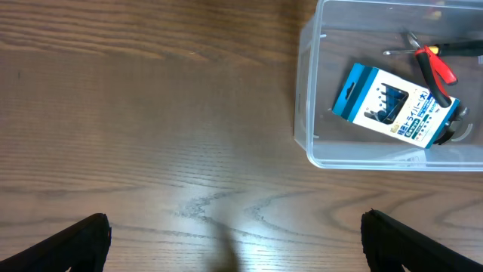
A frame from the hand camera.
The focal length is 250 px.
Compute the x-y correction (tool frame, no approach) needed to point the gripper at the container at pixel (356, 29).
16.1 cm to the right, 5.7 cm up

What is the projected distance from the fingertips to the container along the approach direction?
30.8 cm

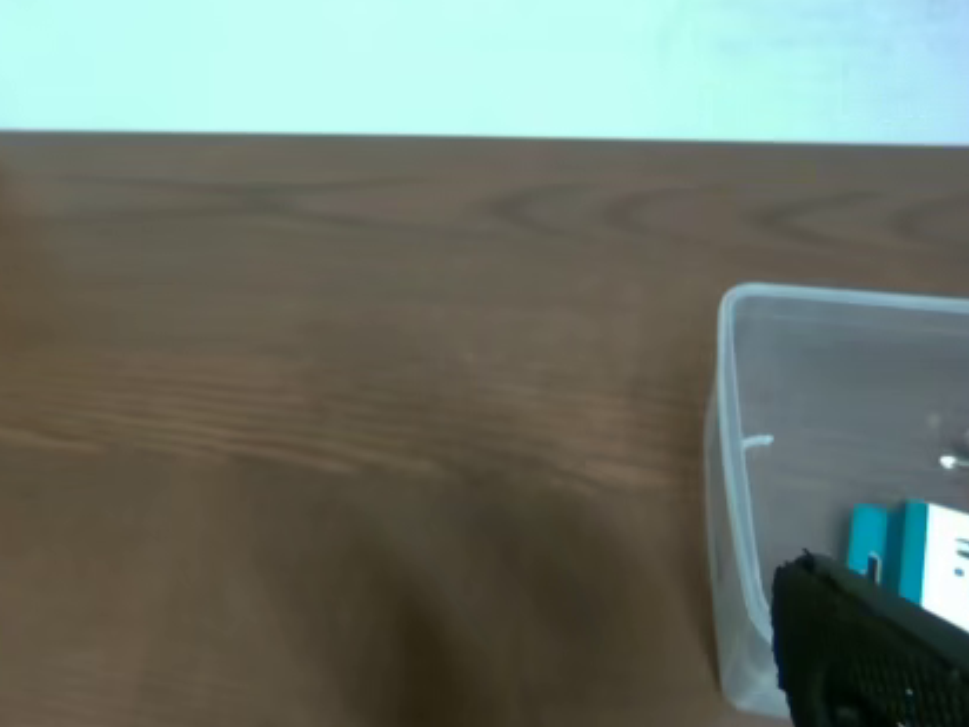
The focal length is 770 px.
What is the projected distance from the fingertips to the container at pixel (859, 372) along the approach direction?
28.9 cm

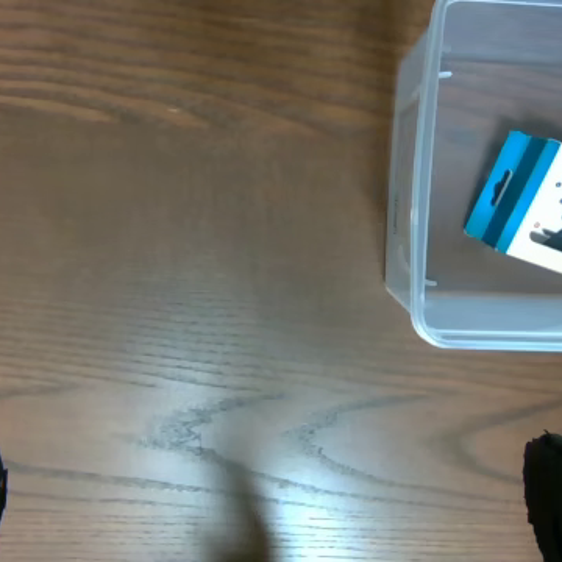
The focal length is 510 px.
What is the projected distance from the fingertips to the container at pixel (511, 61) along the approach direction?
30.8 cm

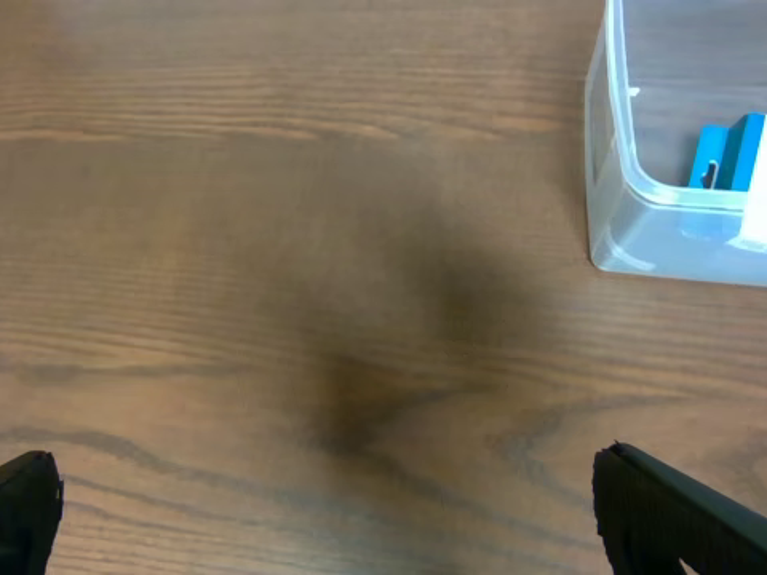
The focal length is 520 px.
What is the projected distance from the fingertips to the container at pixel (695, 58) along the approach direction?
34.7 cm

